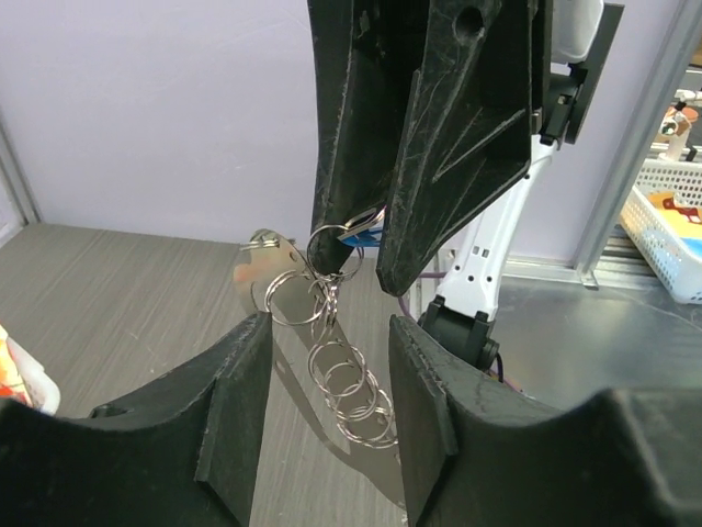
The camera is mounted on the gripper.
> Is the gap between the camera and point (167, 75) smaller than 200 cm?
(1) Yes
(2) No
1
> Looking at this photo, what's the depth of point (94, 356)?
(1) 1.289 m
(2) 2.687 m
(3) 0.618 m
3
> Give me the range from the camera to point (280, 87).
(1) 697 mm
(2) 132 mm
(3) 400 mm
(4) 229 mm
1
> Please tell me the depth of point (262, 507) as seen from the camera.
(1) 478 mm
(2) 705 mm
1
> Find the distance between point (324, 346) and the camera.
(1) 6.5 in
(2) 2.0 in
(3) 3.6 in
1
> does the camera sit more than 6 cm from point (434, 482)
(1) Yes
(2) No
1
